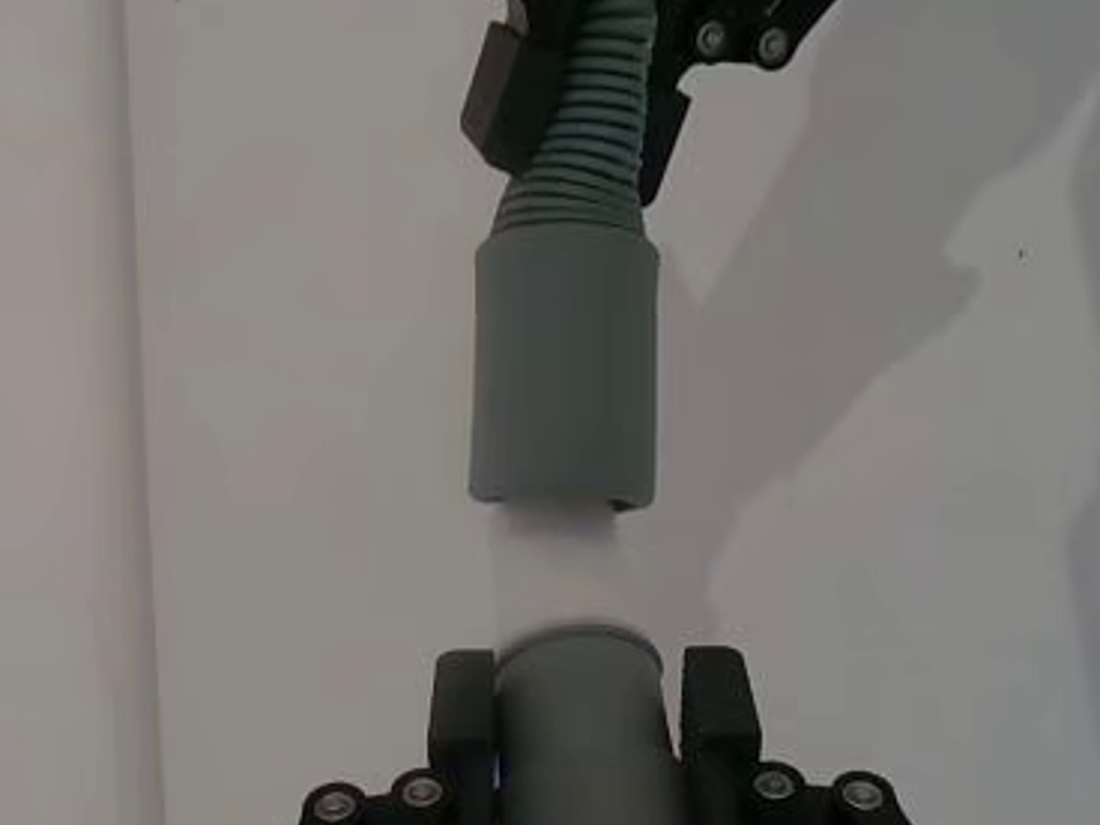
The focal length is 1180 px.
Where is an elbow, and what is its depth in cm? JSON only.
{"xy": [584, 793], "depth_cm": 15.4}
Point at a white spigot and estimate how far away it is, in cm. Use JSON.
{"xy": [566, 569], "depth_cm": 16.9}
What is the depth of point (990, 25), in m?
0.269
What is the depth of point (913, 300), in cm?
25.8
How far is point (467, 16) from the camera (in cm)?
35.6
